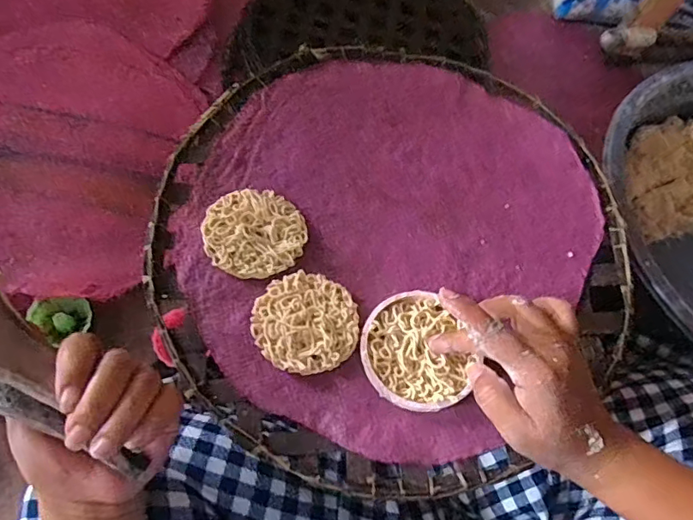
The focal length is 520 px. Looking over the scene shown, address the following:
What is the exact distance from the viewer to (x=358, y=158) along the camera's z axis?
1.469 ft

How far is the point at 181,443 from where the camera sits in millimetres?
357

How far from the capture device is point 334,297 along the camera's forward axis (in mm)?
388

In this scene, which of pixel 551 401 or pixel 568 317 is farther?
pixel 568 317

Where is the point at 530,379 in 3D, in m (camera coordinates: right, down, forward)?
(0.110, 0.072, 0.310)

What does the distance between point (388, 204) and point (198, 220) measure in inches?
6.12

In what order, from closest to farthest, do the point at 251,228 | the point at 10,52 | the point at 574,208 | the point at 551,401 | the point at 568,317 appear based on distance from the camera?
the point at 551,401
the point at 568,317
the point at 251,228
the point at 574,208
the point at 10,52

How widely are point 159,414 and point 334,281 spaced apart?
0.162 meters

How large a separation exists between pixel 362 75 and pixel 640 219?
37.2 cm

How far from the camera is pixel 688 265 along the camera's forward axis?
70.1cm

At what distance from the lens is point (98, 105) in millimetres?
662

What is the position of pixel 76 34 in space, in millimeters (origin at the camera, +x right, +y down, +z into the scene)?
(-362, -302, 693)

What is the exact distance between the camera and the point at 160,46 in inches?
28.03

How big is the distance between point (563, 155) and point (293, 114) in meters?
0.243

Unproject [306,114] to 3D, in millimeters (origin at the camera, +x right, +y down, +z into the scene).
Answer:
(-35, -128, 454)

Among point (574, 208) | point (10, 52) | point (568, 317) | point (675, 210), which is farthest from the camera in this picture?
point (10, 52)

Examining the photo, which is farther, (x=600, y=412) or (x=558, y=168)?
(x=558, y=168)

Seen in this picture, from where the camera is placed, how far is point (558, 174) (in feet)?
1.501

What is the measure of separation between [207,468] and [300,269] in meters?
0.153

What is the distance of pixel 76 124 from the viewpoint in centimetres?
64.9

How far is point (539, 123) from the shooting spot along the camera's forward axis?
1.561 ft

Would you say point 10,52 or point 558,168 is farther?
point 10,52

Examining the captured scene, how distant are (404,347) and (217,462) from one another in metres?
0.153
